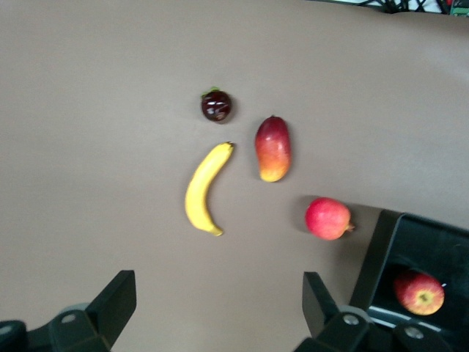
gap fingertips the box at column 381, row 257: 40.6 centimeters
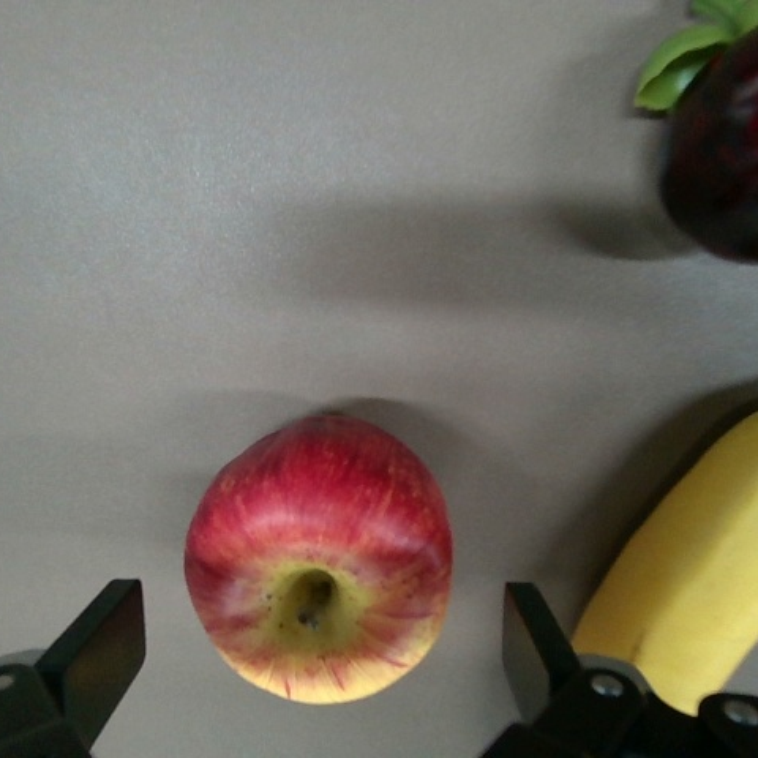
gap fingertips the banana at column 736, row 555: 11.4 centimeters
